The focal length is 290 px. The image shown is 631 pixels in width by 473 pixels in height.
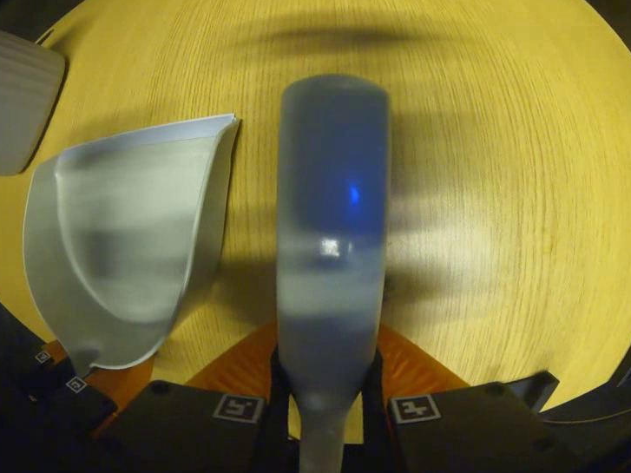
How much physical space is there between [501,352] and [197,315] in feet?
0.61

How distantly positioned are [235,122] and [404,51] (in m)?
0.10

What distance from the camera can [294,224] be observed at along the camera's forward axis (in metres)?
0.08

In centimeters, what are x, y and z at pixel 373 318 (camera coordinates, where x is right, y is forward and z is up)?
(2.0, 9.0, -3.2)

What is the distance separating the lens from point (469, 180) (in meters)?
0.12

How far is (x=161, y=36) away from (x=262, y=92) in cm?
11.4

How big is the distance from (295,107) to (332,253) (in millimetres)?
51

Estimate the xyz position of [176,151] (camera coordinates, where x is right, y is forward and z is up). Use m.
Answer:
(-0.079, 0.136, 0.053)

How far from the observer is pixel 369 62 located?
0.12 meters

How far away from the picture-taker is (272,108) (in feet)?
0.42

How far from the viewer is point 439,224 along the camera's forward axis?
0.12 m

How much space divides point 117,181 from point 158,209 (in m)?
0.04

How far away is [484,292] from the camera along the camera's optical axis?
12.4 cm

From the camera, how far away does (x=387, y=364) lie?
98 mm

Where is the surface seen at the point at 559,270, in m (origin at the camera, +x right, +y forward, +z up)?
(0.141, 0.115, -0.026)

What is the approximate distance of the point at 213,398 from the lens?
68 mm

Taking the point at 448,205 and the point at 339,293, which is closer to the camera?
the point at 339,293

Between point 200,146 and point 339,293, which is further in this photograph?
point 200,146

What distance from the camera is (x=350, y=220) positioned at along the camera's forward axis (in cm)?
7.8

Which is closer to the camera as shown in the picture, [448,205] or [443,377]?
[443,377]

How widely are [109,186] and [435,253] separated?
20.0 centimetres
